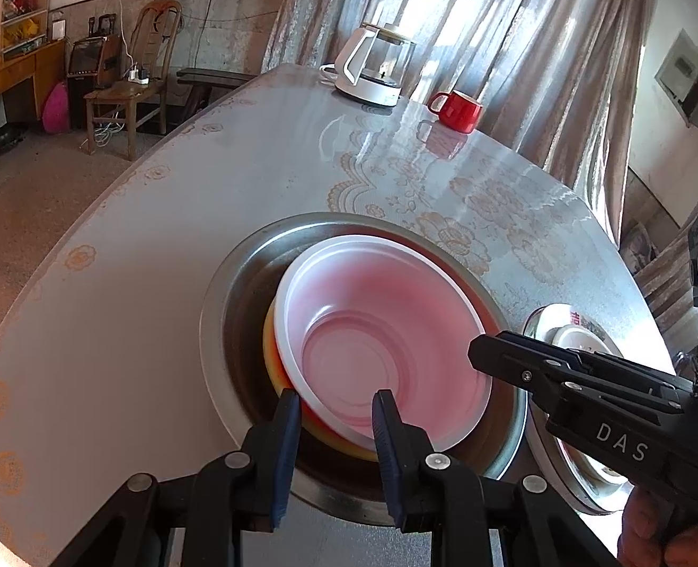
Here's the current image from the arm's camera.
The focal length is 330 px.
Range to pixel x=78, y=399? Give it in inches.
Around 4.8 inches.
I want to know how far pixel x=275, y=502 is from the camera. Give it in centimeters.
Around 6.4 centimeters.
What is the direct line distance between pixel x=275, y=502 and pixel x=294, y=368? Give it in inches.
Around 2.3 inches.
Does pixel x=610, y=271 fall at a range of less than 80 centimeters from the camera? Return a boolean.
True
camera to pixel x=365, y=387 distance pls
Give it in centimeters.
Around 17.7 centimeters.
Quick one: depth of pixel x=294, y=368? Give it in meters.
Around 0.118 meters.
